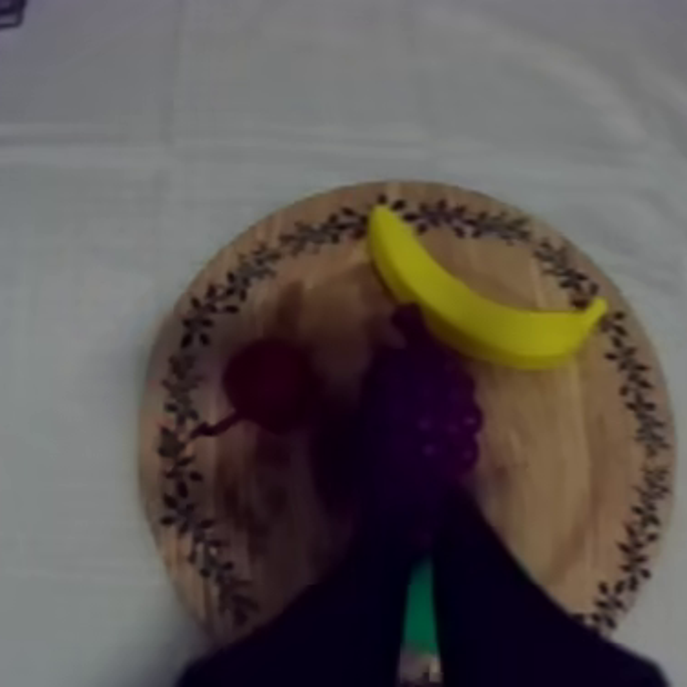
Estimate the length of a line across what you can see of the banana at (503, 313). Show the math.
True size ≈ 12.4 cm
Opposite edges: (373, 258), (580, 346)
Apparent size = √((580 − 373)² + (346 − 258)²) = 225 px
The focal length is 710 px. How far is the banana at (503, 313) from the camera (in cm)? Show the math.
Distance from the camera = focal length × true size / apparent size = 710 × 12.4 / 225 = 39.1 cm
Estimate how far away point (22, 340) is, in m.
0.34
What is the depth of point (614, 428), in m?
0.41
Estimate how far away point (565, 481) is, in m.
0.40
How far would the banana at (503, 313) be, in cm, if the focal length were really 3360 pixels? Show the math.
Distance from the camera = focal length × true size / apparent size = 3360 × 12.4 / 225 = 185.2 cm
